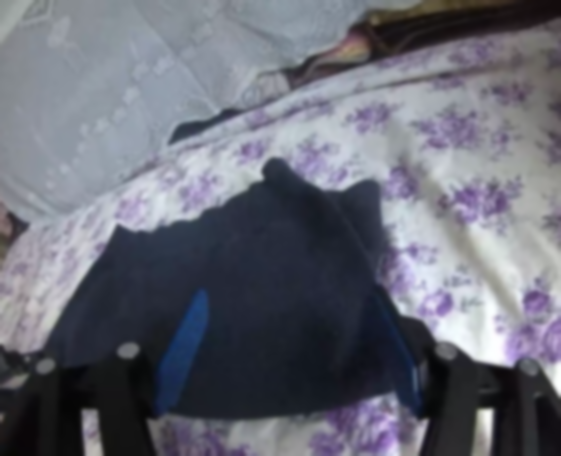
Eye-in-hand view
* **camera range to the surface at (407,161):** 244 millimeters.
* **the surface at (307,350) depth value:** 152 millimeters.
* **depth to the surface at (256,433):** 130 millimeters.
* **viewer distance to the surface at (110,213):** 491 millimeters.
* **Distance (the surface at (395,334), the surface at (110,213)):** 532 millimeters.
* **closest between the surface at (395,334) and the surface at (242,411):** The surface at (395,334).
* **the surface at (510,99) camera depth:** 220 millimeters.
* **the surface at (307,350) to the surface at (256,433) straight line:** 53 millimeters.
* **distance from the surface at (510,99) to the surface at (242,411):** 343 millimeters.
